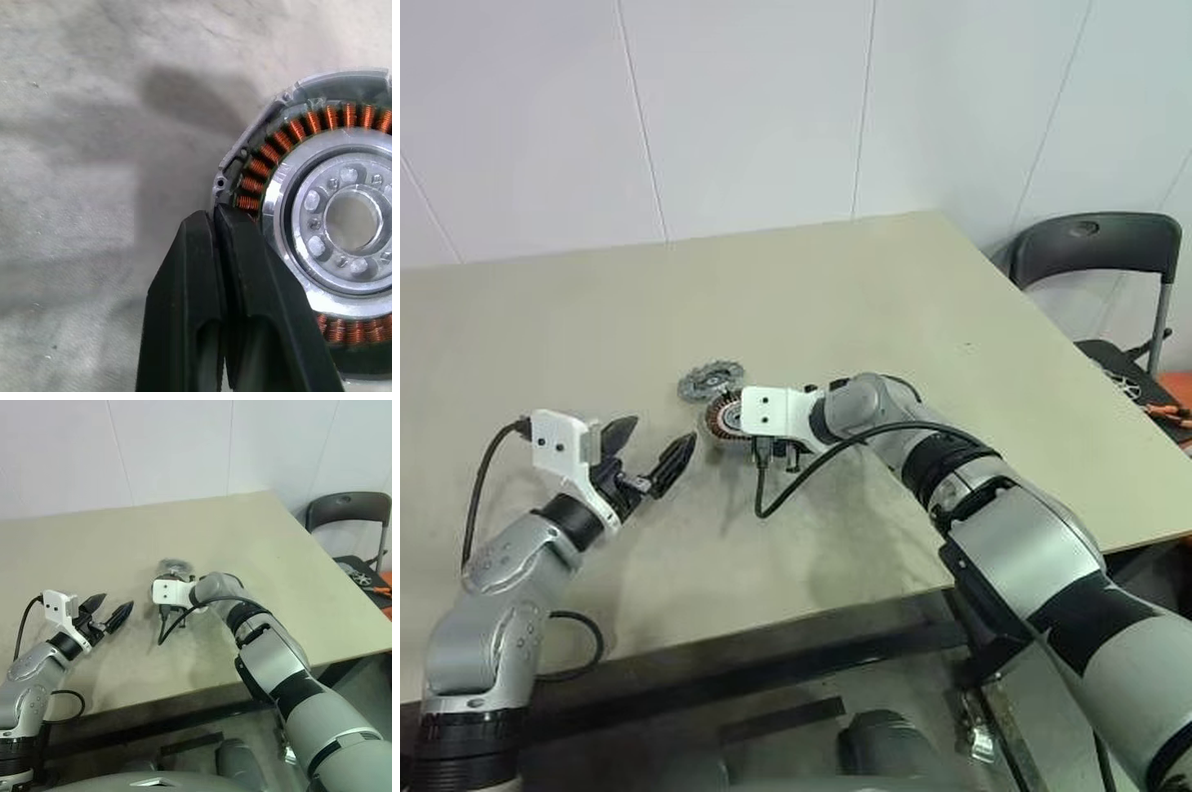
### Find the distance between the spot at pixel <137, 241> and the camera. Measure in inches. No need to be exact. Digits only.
4

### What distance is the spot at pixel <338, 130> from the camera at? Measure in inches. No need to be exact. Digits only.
4

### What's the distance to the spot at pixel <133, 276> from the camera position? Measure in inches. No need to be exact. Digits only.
4

